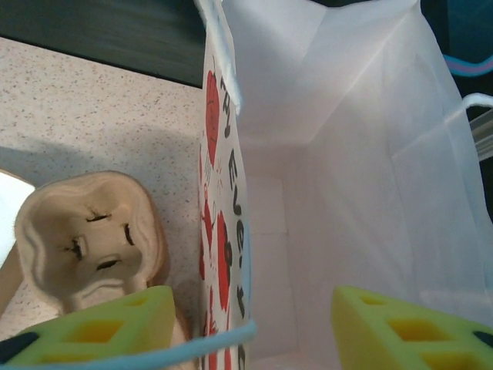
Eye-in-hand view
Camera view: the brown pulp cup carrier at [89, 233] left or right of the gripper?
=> Left.
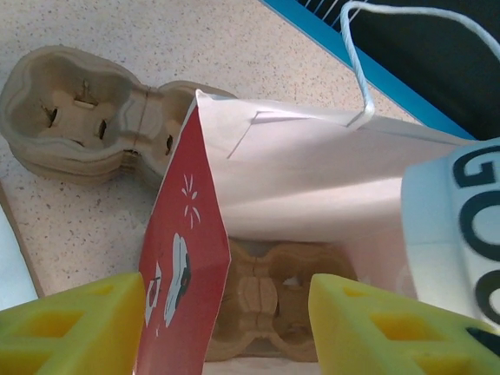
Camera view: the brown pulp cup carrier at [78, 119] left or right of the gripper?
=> Left.
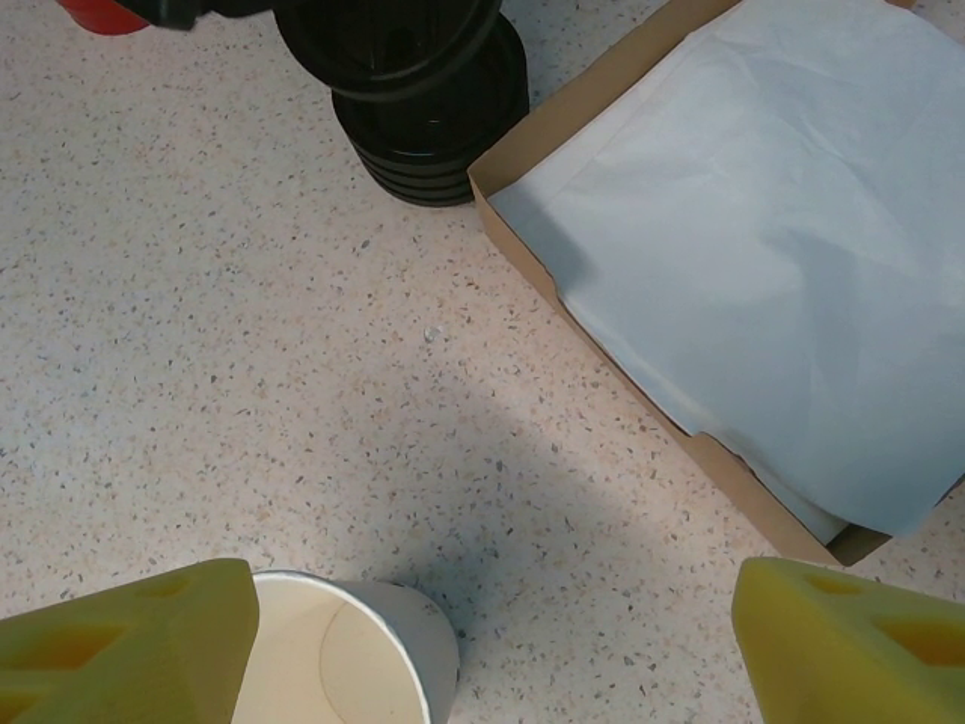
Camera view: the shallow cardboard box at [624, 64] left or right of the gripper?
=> Right.
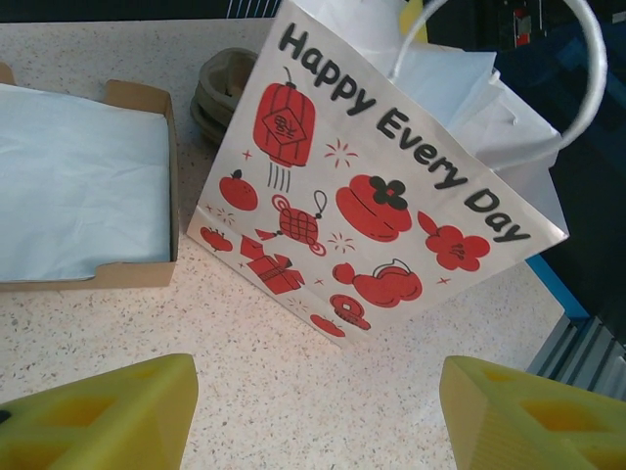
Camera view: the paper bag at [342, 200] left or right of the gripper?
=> Right.
